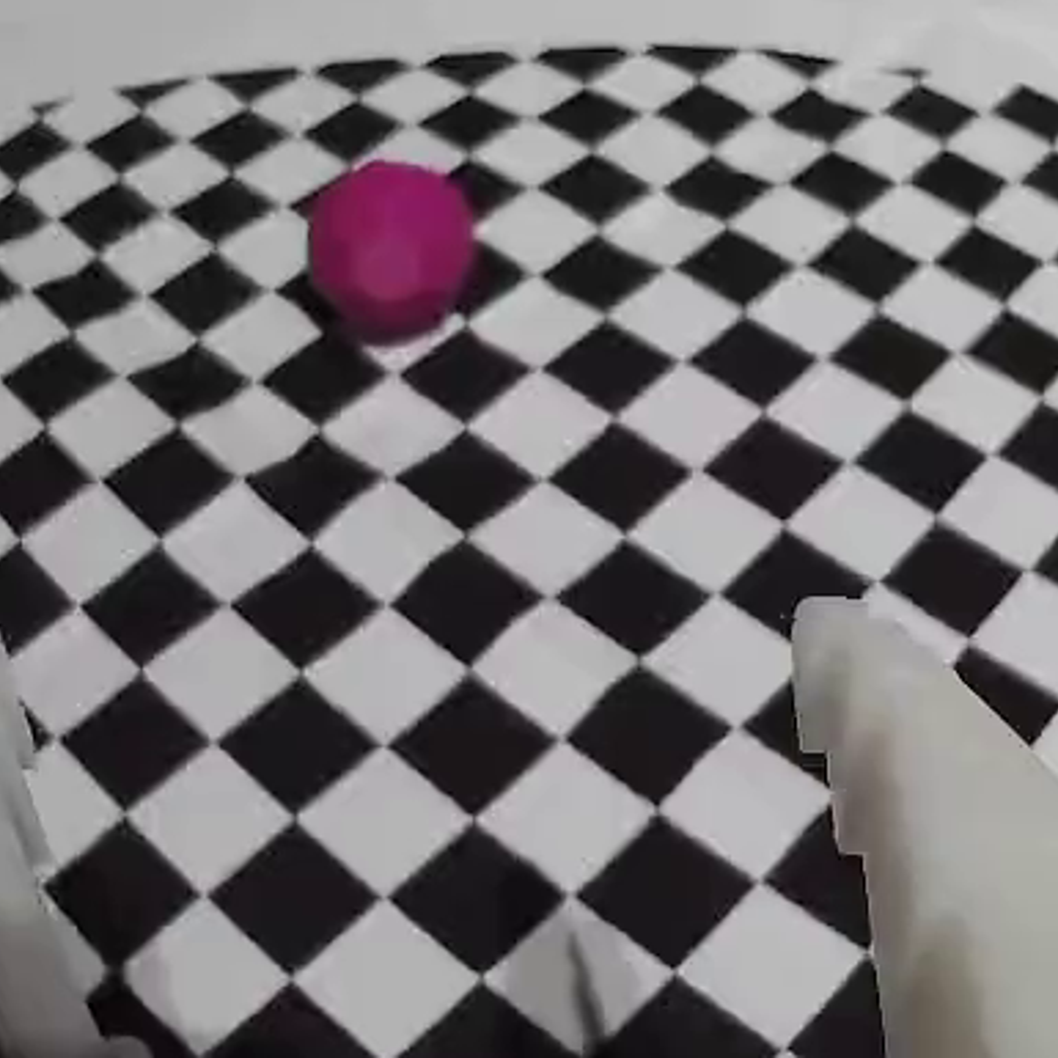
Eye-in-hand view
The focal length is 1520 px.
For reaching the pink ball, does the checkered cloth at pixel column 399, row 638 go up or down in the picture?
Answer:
Up.
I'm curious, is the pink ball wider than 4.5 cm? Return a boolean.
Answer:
False
